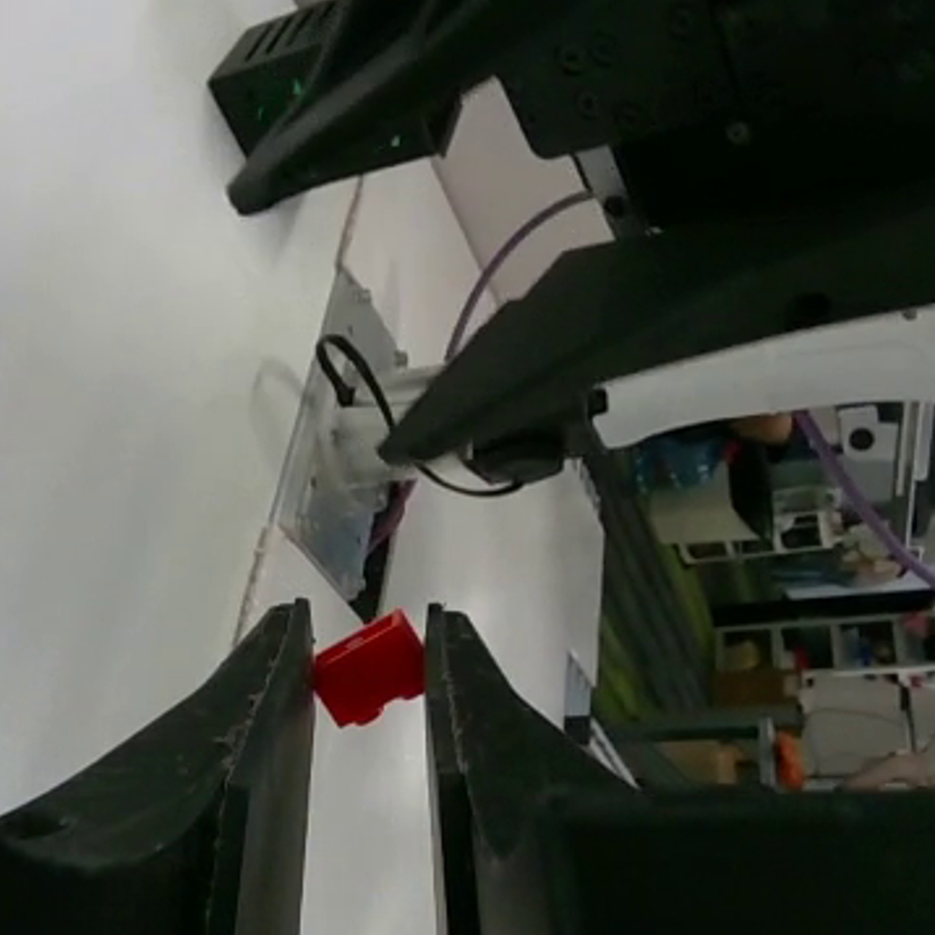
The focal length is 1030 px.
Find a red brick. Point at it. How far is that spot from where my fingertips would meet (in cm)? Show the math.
Where the fingertips would meet: at (368, 630), depth: about 14.9 cm
Red brick: at (369, 667), depth: about 14.9 cm
Forward = object depth - fingertip depth = 14.9 - 14.9 = 0.0 cm
Right of the fingertips: about 0.0 cm
Down from the fingertips: about 0.5 cm
Total distance = sqrt(forward^2 + right^2 + down^2) = sqrt(0.0^2 + 0.0^2 + 0.5^2) = 0.5 cm
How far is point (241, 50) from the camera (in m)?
0.566
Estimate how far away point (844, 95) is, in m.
0.185
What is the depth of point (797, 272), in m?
0.187
